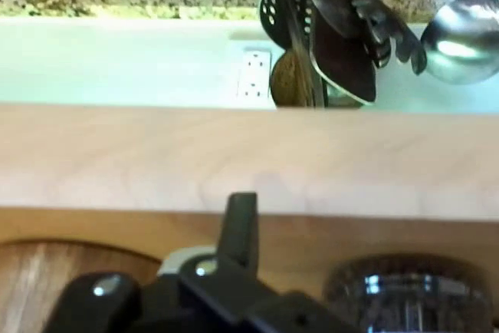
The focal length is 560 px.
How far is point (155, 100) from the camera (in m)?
0.597
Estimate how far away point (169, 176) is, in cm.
18.3
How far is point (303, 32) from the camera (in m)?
0.534
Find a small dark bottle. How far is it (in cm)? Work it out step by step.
Position in the image: (408, 294)
Edges: (322, 291), (490, 295)
Apparent span = sqrt((490 - 322)**2 + (295 - 291)**2) = 168 px
Actual span ~ 6.6 cm
Distance from the camera = focal length * actual span / apparent span = 560 * 6.6 / 168 = 22.0 cm
